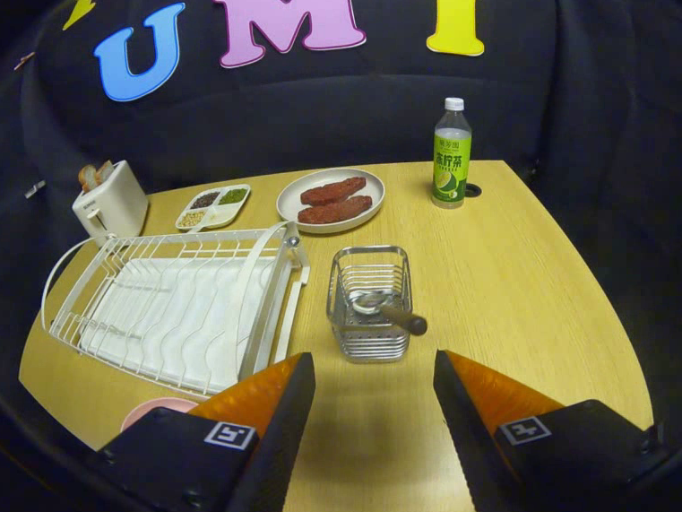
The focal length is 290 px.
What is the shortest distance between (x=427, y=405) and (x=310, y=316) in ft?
0.585

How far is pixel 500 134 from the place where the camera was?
0.655 meters

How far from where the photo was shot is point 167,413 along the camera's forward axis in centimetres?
7.2

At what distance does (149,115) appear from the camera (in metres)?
0.593

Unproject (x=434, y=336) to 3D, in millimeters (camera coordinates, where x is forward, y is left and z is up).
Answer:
(297, -99, -102)

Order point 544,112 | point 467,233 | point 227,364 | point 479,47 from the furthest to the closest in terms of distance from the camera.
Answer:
point 544,112, point 479,47, point 467,233, point 227,364

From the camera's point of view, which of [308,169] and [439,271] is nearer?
[439,271]

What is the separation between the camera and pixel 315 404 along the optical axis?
25.7cm

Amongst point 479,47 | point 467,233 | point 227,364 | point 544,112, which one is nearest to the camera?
point 227,364

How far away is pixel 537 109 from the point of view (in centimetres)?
58.3

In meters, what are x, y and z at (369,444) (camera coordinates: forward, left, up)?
(0.216, -0.019, -0.198)

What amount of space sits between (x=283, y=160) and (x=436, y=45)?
20.30 inches

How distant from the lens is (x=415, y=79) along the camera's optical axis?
55.7 cm

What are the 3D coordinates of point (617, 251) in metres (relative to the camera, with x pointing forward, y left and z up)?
(0.513, -0.712, 0.002)

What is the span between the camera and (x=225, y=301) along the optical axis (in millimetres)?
371

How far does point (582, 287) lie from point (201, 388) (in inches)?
19.74

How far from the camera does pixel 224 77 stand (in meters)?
0.544

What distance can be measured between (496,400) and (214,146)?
32.42 inches

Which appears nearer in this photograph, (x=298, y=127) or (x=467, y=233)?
(x=467, y=233)

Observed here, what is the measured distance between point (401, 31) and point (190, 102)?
551mm

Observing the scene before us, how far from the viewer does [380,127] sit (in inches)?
25.92

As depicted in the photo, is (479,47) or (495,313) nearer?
(495,313)

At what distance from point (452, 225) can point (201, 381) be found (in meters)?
0.433
